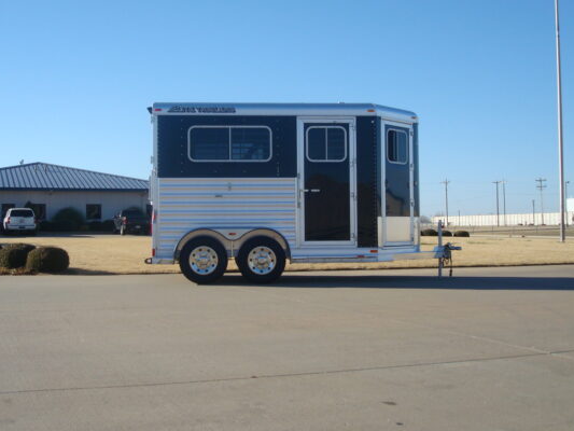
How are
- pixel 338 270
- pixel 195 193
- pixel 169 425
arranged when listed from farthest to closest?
pixel 338 270
pixel 195 193
pixel 169 425

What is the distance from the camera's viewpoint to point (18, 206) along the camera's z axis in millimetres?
45923

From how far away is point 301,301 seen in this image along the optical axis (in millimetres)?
10796

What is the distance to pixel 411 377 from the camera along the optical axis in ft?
19.2

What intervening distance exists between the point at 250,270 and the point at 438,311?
4.61 metres

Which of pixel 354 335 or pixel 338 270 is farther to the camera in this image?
pixel 338 270

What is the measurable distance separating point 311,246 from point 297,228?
46 centimetres

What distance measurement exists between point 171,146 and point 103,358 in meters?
7.20

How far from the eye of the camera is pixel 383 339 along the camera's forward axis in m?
7.51

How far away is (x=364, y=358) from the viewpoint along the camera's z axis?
21.6ft

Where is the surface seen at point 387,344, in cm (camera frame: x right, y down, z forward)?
(113, 146, 726)

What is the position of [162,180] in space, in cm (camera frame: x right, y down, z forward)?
(-255, -72, 1312)

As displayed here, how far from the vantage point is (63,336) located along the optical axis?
24.9ft

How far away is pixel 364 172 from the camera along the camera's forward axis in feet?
43.5

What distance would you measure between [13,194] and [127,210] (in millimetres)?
10580

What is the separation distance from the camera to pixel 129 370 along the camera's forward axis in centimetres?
607

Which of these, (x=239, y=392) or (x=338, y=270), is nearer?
(x=239, y=392)

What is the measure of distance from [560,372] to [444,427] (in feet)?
6.99

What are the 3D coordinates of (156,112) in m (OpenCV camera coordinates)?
(-2.67, -2.10, 13.12)

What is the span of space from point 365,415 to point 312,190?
28.5ft

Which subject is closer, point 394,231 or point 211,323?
point 211,323

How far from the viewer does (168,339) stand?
748cm

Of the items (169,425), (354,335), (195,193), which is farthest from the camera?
(195,193)
